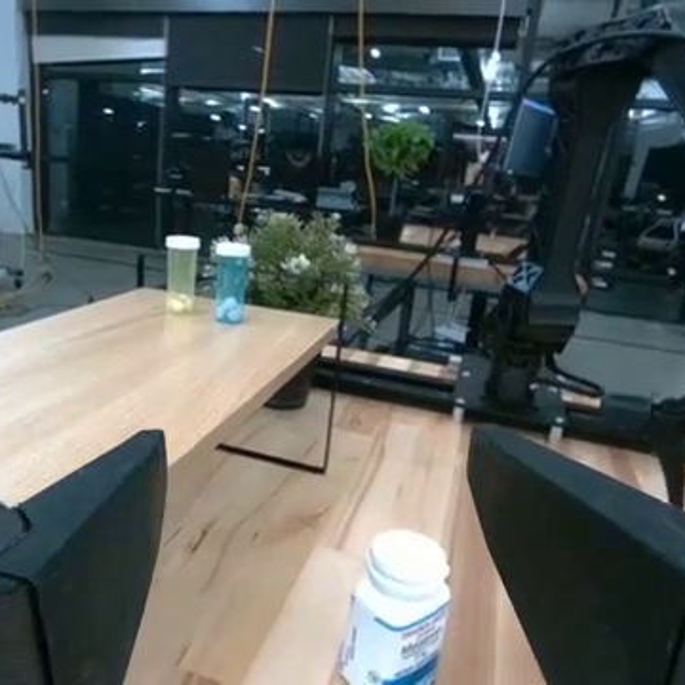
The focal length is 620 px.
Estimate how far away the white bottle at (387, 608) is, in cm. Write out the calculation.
Actual span ≈ 5.0 cm
Edges: (352, 602), (446, 619)
Span in pixels = √((446 - 352)² + (619 - 602)²) = 96 px
Distance = focal length · actual span / span in pixels = 620 · 5.0 / 96 = 32.3 cm
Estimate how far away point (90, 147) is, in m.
4.428
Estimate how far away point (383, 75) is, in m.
4.103
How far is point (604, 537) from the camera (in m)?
0.070
